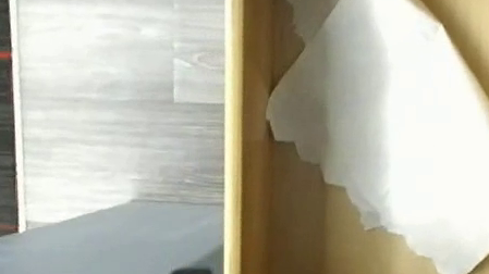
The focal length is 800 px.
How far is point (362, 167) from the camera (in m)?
0.592
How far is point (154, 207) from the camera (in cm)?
141.5
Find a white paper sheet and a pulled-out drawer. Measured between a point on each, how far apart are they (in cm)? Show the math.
White paper sheet: pixel (406, 120), depth ≈ 57.1 cm
Pulled-out drawer: pixel (237, 132), depth ≈ 54.0 cm
Gap across the image ≈ 12.0 cm
Depth gap = 57.1 − 54.0 = 3.1 cm
Straight-line distance = √(gap across the image² + depth gap²) = √(12.0² + 3.1²) = 12.4 cm
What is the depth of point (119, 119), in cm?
145.4
